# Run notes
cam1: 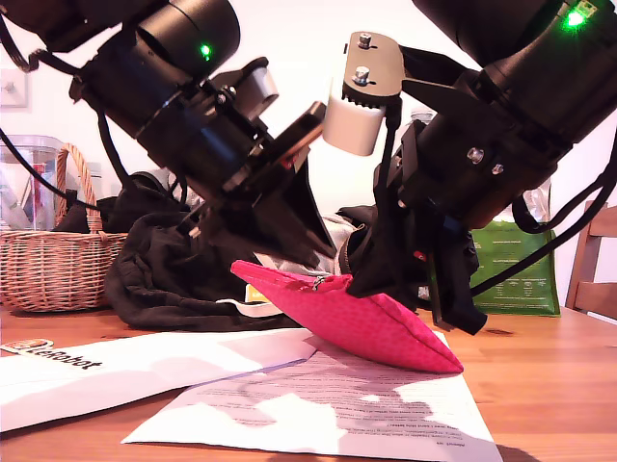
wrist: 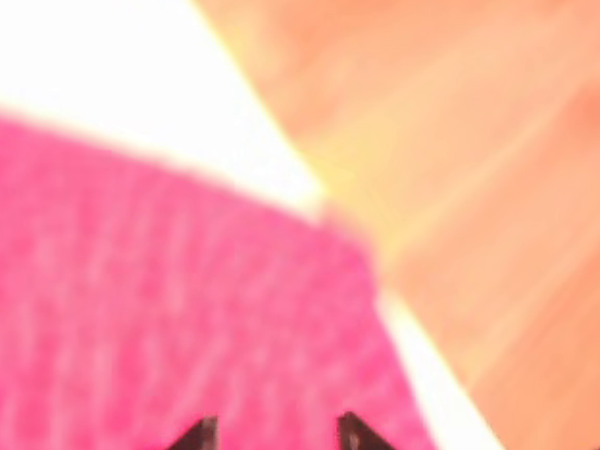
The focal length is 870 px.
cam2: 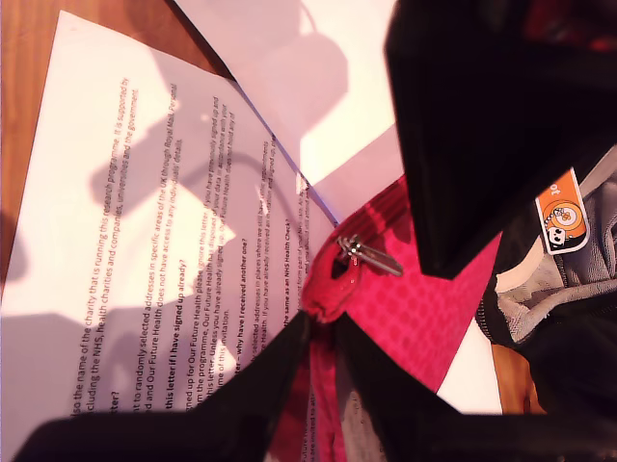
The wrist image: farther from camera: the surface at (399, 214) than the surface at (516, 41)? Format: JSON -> {"value": false}
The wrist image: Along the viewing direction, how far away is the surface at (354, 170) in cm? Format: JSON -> {"value_cm": 28.8}
